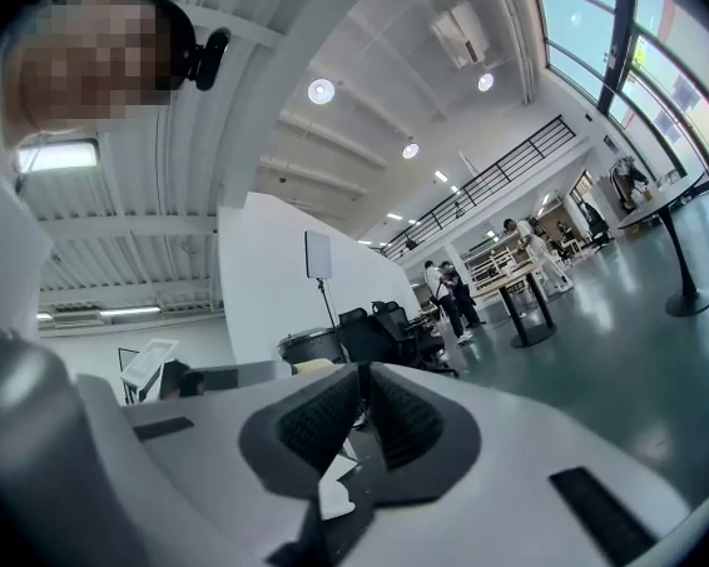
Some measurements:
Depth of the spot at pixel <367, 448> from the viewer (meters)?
approximately 1.249 m
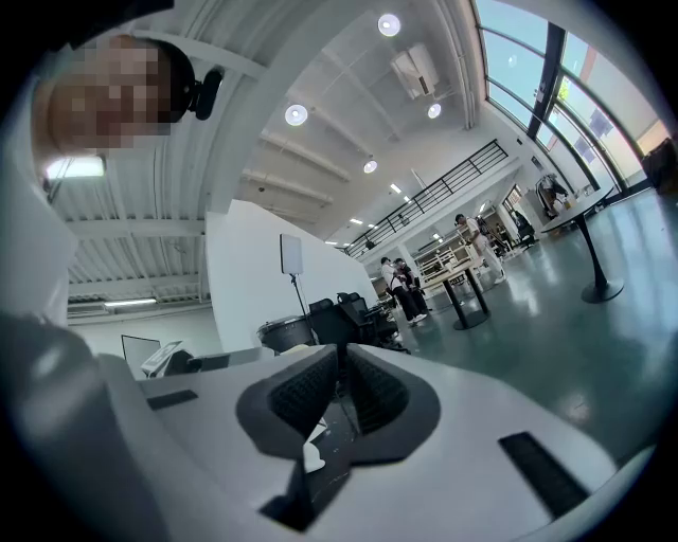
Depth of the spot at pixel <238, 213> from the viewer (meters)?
approximately 2.639 m
